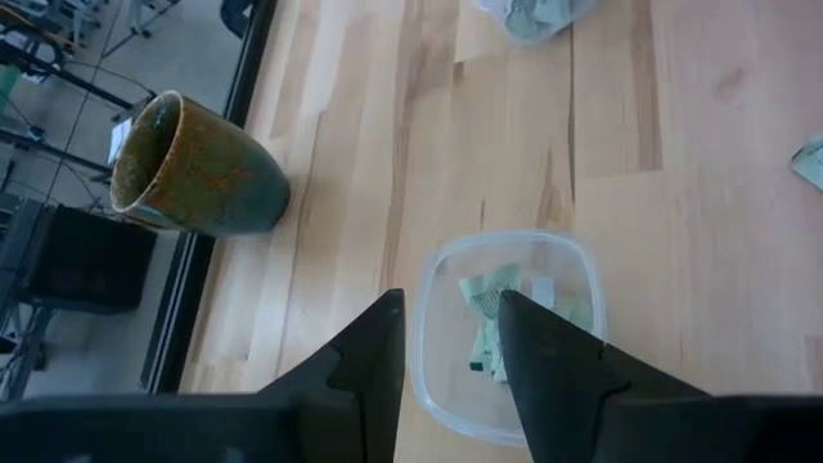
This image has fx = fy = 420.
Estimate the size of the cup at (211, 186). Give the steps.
Actual size ≈ 13.7 cm
Endpoints: (124, 140), (275, 221)
Size in the image = √((275 - 124)² + (221 - 140)²) = 171 px
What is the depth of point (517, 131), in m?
0.262
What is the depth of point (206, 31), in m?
2.769
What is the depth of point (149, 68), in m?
3.158
